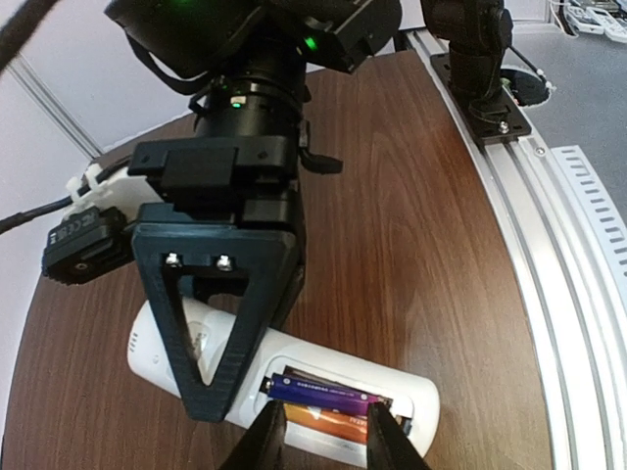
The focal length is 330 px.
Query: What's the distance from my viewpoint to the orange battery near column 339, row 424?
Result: Around 11.5 centimetres.
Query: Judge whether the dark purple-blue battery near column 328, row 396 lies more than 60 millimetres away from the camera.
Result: Yes.
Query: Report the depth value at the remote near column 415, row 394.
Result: Around 12.2 centimetres.
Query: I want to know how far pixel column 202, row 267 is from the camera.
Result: Approximately 11.7 centimetres.
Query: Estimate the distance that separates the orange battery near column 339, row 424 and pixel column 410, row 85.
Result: Around 41.4 centimetres, point to point.
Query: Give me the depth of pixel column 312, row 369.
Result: I'd estimate 12.4 centimetres.
